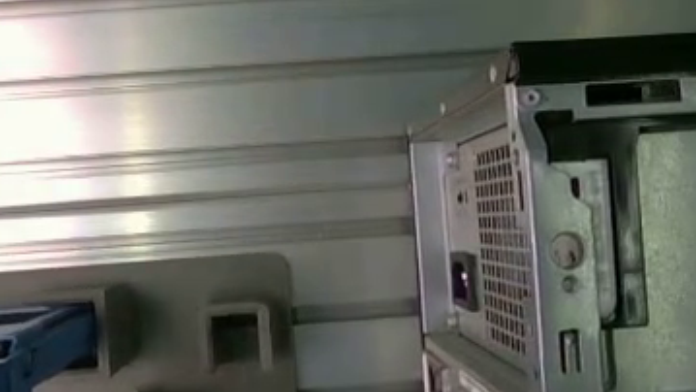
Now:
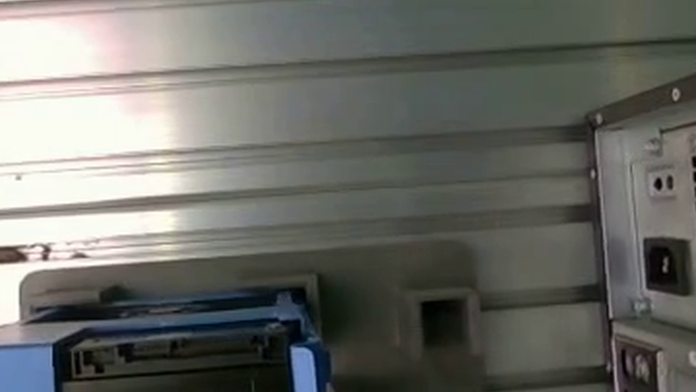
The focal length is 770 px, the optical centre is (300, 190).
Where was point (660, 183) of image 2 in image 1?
[461, 197]
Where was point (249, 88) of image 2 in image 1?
[64, 100]
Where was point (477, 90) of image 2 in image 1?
[295, 102]
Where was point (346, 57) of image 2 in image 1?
[162, 69]
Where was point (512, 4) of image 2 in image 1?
[332, 15]
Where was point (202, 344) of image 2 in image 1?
out of view
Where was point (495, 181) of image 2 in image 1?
[312, 194]
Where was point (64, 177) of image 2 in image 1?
out of view
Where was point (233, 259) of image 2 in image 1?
[44, 271]
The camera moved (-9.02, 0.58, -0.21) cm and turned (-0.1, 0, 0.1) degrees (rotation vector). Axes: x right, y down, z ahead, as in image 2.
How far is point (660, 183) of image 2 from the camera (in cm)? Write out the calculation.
In image 1: (461, 197)
Lens distortion: small
Without the rotation = (461, 197) rotated by (0.1, 0, -0.1) degrees = (461, 195)
Disparity in x = 461 − 660 = -199 px
Pixels from centre = 461 − 300 = 161 px
Depth = (focal length × move right − pixels from centre × move ahead) ÷ disparity = (770 × (-9.02) − 161 × (-0.21)) ÷ (-199) = (-6945.4 − (-33.81)) ÷ (-199) = -6911.59 ÷ (-199) = 34.7 cm
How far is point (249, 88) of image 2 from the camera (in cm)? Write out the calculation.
In image 1: (64, 100)
Lens distortion: small
Without the rotation = (64, 100) rotated by (0.1, 0, -0.1) degrees = (64, 99)
Disparity in x = 64 − 249 = -185 px
Pixels from centre = 64 − 300 = -236 px
Depth = (focal length × move right − pixels from centre × move ahead) ÷ disparity = (770 × (-9.02) − (-236) × (-0.21)) ÷ (-185) = (-6945.4 − 49.56) ÷ (-185) = -6994.96 ÷ (-185) = 37.8 cm
